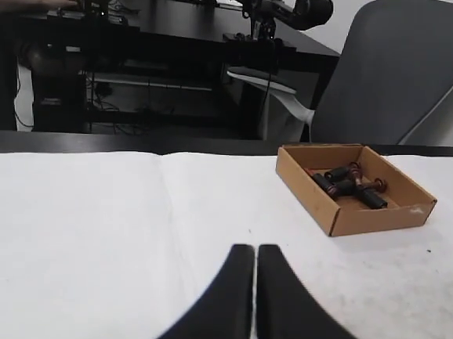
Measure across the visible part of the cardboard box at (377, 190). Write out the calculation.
Real size: about 17.1 cm
Edge pixels: (290, 189), (426, 191)
Apparent size = sqrt((426 - 290)^2 + (191 - 189)^2) = 136 px
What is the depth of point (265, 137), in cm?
211.7
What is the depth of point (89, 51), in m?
1.153
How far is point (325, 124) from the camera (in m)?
1.253
